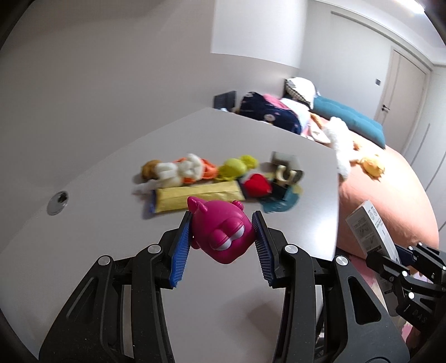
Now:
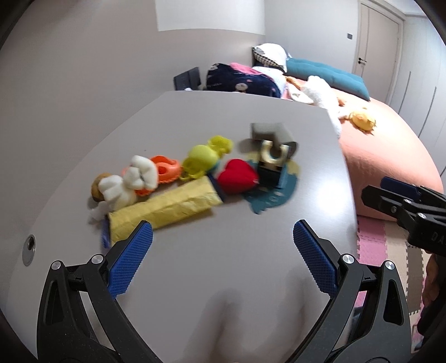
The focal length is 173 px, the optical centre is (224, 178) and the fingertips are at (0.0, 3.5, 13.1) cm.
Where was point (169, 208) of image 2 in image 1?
[208, 194]
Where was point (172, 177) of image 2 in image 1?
[210, 176]
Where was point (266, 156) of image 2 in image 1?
[279, 176]
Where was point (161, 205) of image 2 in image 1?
[203, 191]
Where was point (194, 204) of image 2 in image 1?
[225, 196]
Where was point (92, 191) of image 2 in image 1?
[143, 170]
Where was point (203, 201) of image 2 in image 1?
[232, 195]
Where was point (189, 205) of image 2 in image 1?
[222, 196]
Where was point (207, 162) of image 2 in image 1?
[238, 171]
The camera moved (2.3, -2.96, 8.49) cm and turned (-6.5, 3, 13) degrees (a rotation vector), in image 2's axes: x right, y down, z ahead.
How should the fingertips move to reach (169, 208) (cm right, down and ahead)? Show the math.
Same point in image 1: (208, 194)
Lens distortion: too large to triangulate
Depth ~ 17.1 cm
Right of the camera ~ -5.7 cm
Down from the camera ~ 3.1 cm
From the fingertips = (right, down, depth) - fingertips = (-5.7, 3.1, 17.1) - (0.0, 3.5, 13.1) = (-5.7, -0.4, 4.0) cm
Between the fingers? no
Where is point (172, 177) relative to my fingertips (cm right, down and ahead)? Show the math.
Same point in image 1: (210, 176)
Lens distortion: too large to triangulate
Depth ~ 21.5 cm
Right of the camera ~ -6.7 cm
Down from the camera ~ -0.1 cm
From the fingertips = (right, down, depth) - fingertips = (-6.7, -0.1, 21.5) - (0.0, 3.5, 13.1) = (-6.7, -3.6, 8.4) cm
Between the fingers? no
